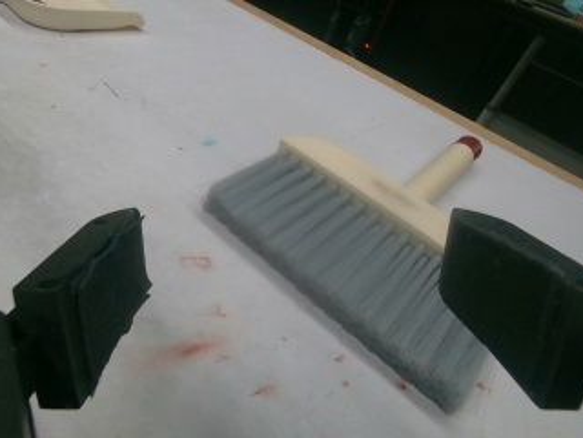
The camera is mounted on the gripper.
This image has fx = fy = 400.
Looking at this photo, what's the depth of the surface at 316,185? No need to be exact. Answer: 23 cm
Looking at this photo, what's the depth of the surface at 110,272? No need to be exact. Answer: 8 cm
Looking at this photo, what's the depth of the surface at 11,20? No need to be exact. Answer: 31 cm
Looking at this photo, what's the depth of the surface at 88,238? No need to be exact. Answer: 8 cm
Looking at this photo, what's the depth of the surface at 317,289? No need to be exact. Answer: 18 cm
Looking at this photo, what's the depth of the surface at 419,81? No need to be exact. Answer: 184 cm
